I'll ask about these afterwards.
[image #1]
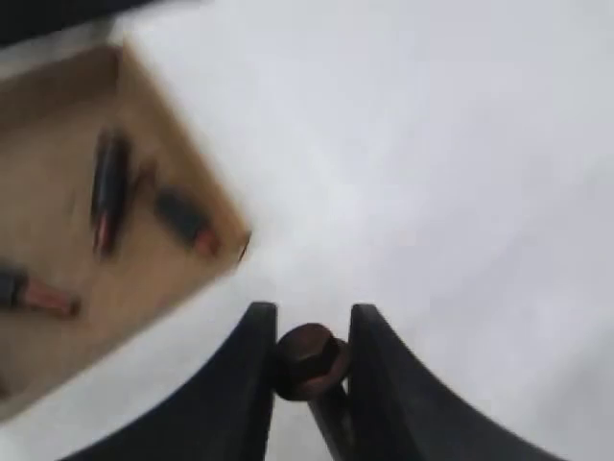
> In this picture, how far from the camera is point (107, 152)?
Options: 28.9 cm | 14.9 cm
28.9 cm
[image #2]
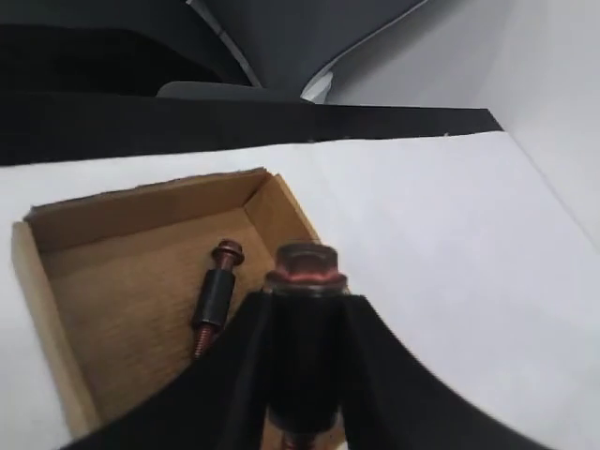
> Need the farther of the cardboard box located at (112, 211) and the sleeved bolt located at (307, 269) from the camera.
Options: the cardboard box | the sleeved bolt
the cardboard box
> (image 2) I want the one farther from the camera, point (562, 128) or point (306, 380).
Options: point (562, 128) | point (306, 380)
point (562, 128)
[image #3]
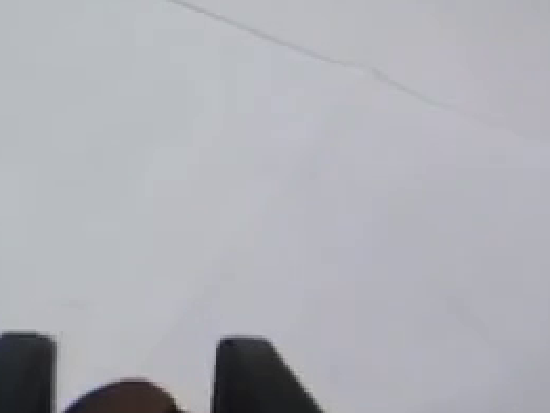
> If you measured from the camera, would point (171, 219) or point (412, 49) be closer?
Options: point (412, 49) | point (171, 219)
point (171, 219)
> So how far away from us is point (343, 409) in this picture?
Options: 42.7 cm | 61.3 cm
42.7 cm
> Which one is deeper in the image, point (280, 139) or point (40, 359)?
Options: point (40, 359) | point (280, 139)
point (280, 139)
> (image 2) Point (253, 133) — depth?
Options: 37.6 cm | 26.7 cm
37.6 cm
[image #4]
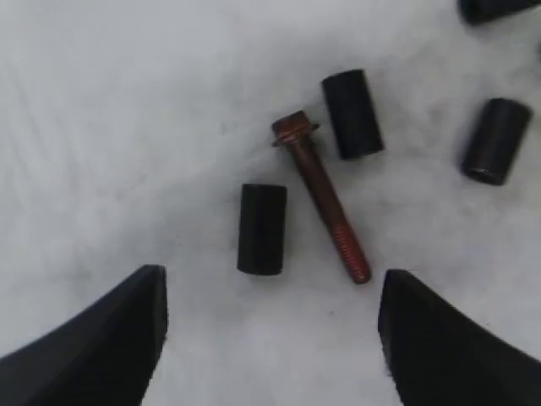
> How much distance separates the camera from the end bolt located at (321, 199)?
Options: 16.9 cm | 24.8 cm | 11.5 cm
16.9 cm
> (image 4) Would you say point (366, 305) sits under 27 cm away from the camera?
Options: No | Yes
Yes
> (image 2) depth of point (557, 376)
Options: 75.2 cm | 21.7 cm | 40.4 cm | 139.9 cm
40.4 cm
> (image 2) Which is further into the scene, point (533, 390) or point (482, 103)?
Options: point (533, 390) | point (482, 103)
point (482, 103)
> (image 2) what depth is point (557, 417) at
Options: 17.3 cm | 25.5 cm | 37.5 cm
37.5 cm
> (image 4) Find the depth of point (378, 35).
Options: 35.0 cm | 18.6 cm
18.6 cm
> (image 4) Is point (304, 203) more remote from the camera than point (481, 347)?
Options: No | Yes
Yes
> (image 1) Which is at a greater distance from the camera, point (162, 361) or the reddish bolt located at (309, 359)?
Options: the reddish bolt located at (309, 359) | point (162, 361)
point (162, 361)
